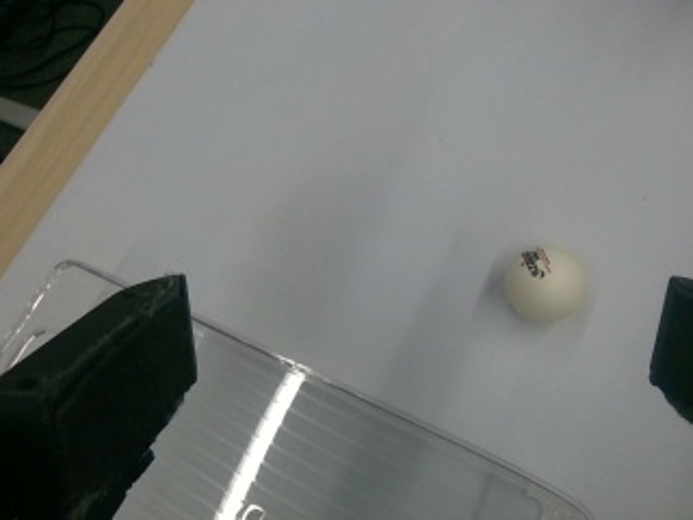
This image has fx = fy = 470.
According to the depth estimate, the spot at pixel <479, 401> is 24.9 centimeters from the camera.
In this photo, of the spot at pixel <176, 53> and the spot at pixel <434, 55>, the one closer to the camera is the spot at pixel <434, 55>.
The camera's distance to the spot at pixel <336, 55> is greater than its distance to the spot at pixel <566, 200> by 7.8 centimeters.
